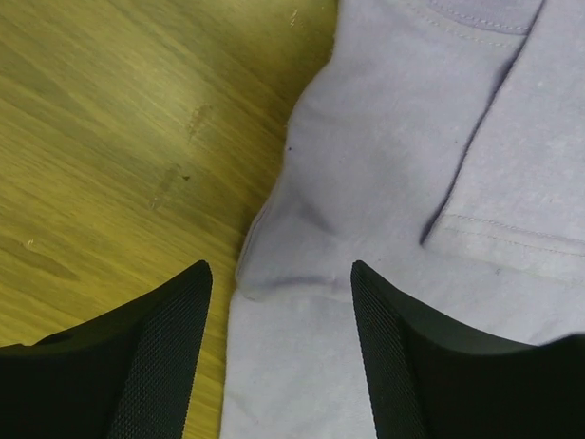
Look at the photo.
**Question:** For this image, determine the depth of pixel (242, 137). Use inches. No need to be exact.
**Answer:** 6 in.

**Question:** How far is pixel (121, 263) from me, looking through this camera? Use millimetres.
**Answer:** 173 mm.

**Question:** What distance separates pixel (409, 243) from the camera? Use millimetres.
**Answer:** 169 mm.

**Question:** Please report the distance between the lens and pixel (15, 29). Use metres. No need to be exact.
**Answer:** 0.13 m.

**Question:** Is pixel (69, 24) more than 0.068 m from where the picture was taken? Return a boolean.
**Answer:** True

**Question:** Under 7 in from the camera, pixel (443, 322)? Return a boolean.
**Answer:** True

